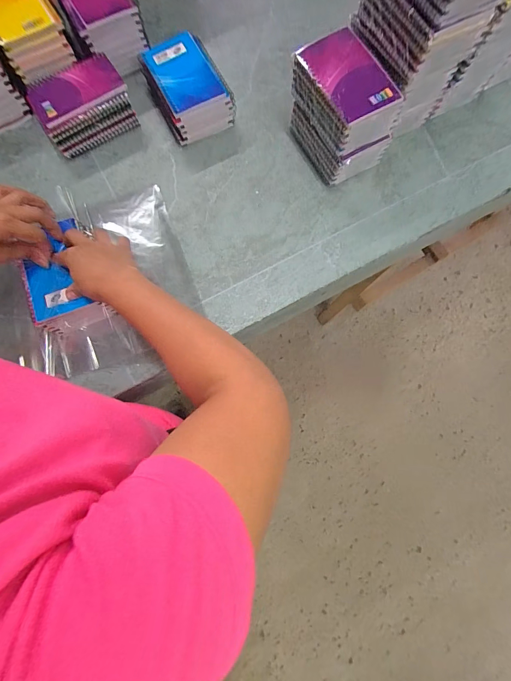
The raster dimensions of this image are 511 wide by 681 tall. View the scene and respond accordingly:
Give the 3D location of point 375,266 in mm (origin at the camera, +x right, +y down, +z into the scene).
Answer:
(186, -115, 517)

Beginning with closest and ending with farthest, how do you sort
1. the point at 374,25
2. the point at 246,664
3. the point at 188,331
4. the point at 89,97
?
the point at 188,331
the point at 374,25
the point at 89,97
the point at 246,664

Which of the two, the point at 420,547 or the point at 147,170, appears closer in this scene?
the point at 147,170

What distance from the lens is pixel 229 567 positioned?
0.15 meters

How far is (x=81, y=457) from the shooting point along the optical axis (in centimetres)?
18.6

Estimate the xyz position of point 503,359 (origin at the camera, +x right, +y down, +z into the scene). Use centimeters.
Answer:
(99.1, 7.5, 133.7)

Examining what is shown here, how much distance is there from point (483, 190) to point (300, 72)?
329mm

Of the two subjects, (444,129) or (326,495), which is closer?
(444,129)

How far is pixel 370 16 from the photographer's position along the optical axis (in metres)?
0.45

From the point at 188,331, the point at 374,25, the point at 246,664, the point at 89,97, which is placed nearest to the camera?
the point at 188,331

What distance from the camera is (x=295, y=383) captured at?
1.30 m

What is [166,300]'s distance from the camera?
337 mm

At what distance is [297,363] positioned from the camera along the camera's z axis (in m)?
1.32

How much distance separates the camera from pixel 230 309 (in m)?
0.49

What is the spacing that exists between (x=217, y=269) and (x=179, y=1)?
0.76 meters

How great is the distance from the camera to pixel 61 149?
54.5 centimetres

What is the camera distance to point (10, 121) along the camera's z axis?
593 millimetres

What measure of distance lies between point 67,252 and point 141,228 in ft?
0.51

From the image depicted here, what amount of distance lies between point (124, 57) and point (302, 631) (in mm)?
1647

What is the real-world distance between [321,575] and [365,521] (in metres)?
0.24

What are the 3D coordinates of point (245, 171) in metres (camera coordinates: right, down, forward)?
(-0.016, -0.273, 0.540)

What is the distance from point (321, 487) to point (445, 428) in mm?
526

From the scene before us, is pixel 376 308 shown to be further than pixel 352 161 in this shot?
Yes
